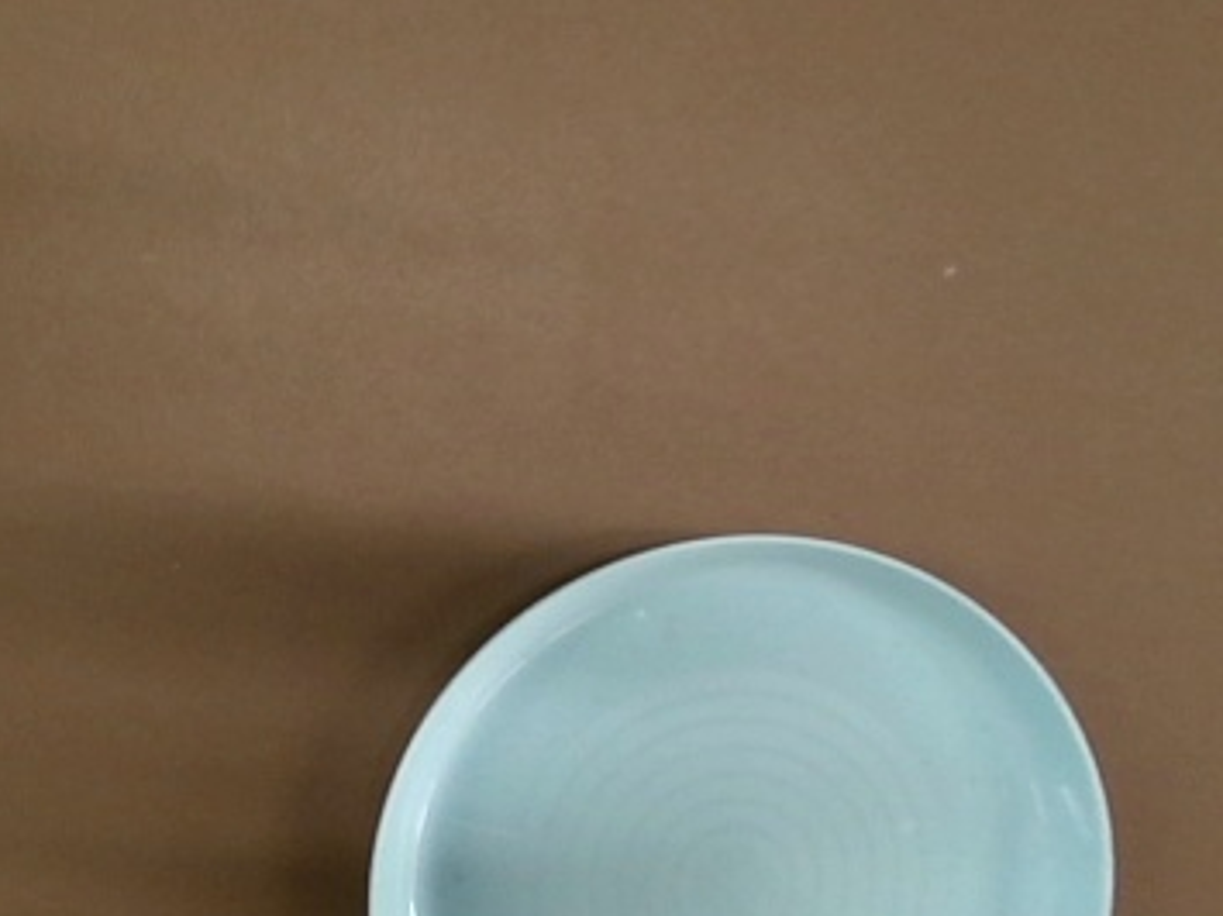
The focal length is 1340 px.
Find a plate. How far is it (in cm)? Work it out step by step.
Location: (745, 855)
Edge pixels: (370, 891), (1111, 891)
Apparent size = 1111 - 370 = 741 px
Actual size ≈ 18.3 cm
Depth = focal length × actual size / apparent size = 1340 × 18.3 / 741 = 33.1 cm
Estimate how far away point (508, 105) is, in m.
0.31
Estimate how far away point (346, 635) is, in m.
0.33
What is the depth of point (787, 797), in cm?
33.7
